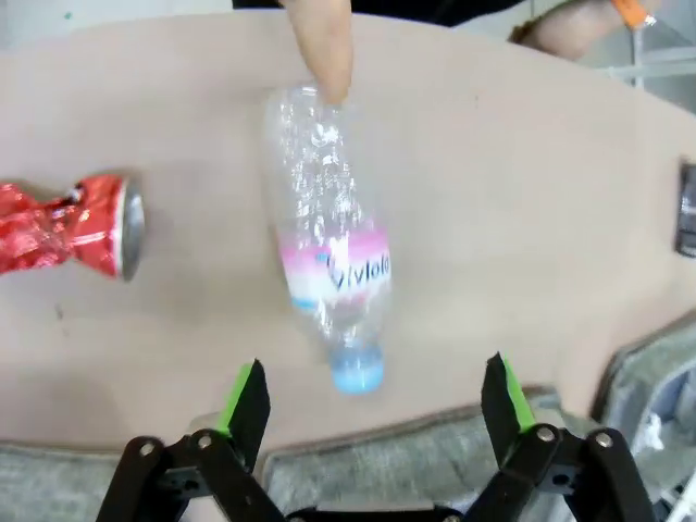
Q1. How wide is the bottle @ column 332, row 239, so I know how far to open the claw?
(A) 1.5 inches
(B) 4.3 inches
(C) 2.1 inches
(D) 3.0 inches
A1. (C)

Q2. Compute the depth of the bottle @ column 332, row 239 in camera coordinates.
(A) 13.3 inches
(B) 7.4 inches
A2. (B)

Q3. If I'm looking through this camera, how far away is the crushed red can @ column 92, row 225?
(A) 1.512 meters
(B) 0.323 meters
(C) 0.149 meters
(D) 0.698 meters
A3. (C)

